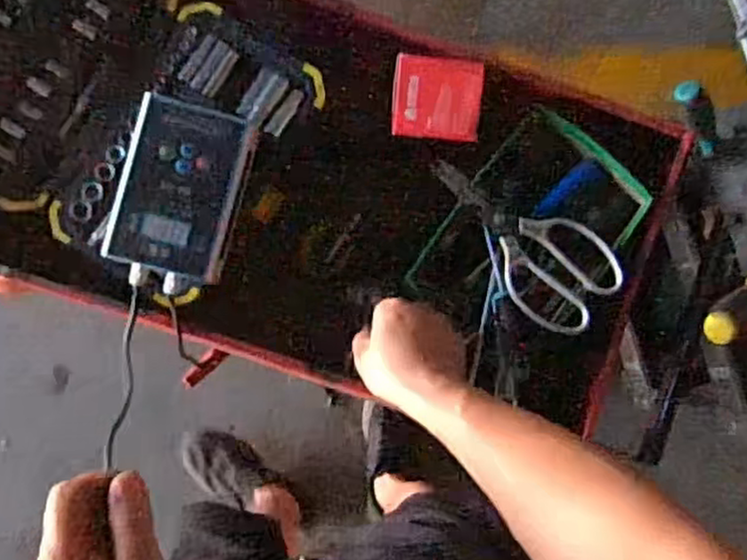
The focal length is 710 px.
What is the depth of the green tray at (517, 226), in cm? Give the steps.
Endpoints: (555, 111), (483, 325)
Physical span ≈ 21.3 cm
Apparent span = √((555 − 483)² + (325 − 111)²) = 226 px
Distance from the camera = focal length × physical span / apparent span = 710 × 21.3 / 226 = 66.9 cm
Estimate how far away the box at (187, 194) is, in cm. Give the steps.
Endpoints: (214, 109), (161, 295)
Physical span ≈ 16.9 cm
Apparent span = √((214 − 161)² + (295 − 109)²) = 193 px
Distance from the camera = focal length × physical span / apparent span = 710 × 16.9 / 193 = 62.2 cm
